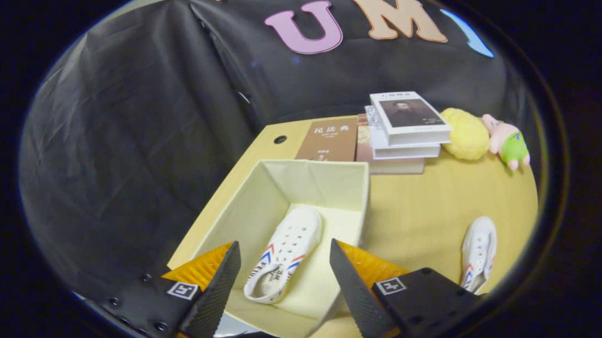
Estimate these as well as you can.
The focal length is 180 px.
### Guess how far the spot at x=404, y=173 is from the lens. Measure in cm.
39.3 centimeters

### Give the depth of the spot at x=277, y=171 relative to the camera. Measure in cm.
32.3 centimeters

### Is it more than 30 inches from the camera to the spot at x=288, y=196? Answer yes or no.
no

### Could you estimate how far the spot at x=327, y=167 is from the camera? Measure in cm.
26.3 centimeters

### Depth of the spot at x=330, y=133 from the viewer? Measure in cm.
57.2 centimeters

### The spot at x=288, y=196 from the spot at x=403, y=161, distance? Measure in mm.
284 millimeters

